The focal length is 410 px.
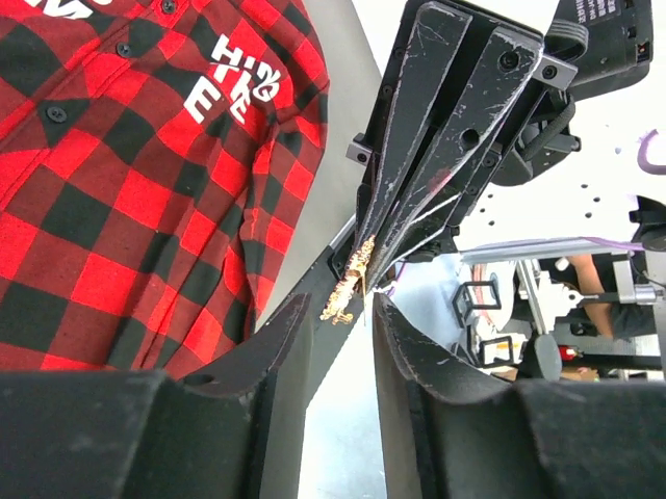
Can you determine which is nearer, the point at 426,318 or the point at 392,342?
the point at 392,342

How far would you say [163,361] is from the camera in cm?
34.5

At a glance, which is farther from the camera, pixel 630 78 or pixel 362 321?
pixel 362 321

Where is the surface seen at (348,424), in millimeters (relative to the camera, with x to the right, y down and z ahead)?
(13, 232, 538)

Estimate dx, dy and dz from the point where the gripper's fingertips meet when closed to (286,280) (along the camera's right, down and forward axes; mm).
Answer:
(-62, 16, 333)

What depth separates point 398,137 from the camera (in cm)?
17.6

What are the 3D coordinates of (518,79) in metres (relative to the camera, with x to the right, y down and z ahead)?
(0.073, -0.069, 0.162)

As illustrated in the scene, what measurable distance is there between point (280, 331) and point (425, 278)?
689 mm

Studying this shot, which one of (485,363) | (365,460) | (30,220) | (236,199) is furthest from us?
(485,363)

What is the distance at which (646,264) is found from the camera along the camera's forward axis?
35.07 inches

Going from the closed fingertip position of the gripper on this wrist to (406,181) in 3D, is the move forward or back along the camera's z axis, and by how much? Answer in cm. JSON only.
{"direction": "forward", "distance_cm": 3.0}

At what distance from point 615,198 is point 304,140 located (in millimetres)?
347

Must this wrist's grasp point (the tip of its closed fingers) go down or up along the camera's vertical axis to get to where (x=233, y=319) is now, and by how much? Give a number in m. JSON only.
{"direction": "down", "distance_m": 0.050}

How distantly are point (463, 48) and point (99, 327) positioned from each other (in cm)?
31.1

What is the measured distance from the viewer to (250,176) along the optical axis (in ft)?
1.468

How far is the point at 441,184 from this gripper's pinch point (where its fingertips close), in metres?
0.069

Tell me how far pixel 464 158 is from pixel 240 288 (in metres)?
0.300

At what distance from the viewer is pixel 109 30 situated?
1.075 feet

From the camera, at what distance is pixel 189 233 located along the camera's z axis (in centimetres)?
38.3

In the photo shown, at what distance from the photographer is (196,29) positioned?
399 mm

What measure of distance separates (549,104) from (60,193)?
35.0cm

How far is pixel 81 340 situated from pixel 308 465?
299 mm

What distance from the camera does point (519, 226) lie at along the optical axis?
0.478m

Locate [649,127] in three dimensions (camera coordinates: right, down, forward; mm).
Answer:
(265, -105, 341)

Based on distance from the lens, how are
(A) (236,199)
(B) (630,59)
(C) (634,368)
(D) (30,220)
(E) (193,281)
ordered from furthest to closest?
(C) (634,368) > (A) (236,199) > (E) (193,281) > (D) (30,220) > (B) (630,59)

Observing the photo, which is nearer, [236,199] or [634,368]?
[236,199]

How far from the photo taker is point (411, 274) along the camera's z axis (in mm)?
727
